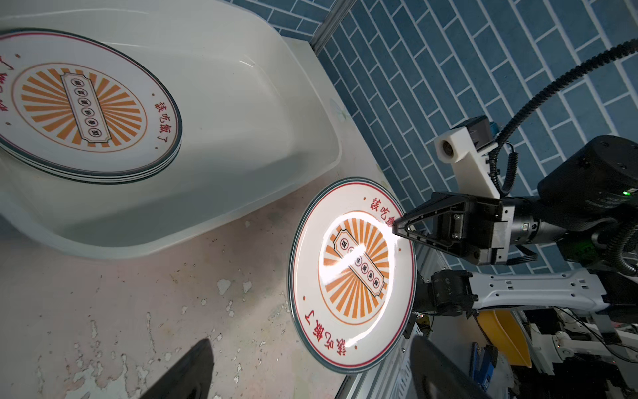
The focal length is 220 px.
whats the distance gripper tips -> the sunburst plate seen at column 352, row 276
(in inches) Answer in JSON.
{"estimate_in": 5.6}

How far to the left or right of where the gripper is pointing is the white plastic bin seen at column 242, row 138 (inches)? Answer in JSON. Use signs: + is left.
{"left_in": 4.9}

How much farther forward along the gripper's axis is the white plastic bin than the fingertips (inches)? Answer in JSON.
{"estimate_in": 14.9}

